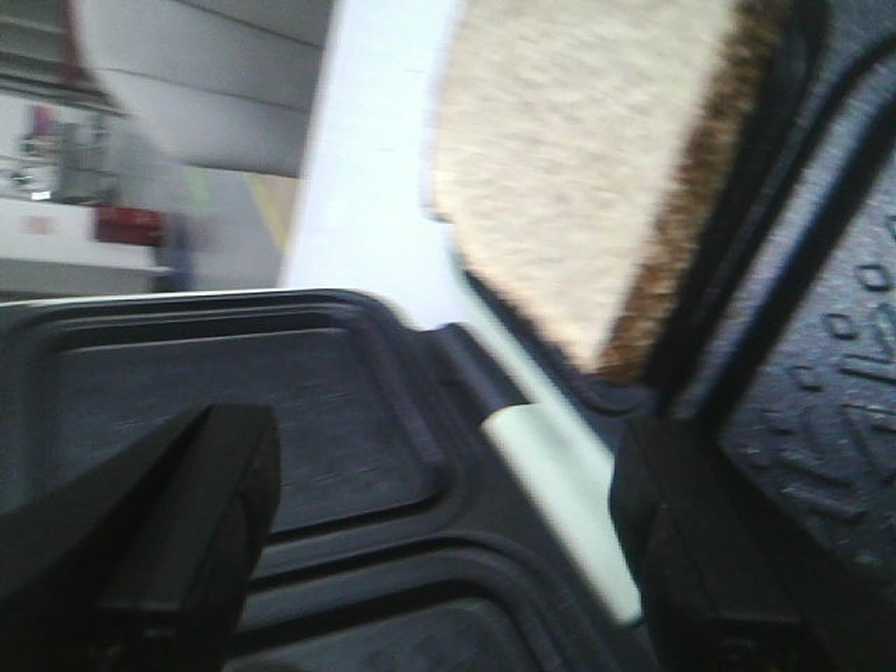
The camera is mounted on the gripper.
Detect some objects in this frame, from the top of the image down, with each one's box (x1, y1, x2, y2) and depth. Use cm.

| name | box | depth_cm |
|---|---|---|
| beige sponge | [434, 0, 781, 377] | 20.8 |
| black plastic case | [0, 291, 655, 672] | 18.9 |

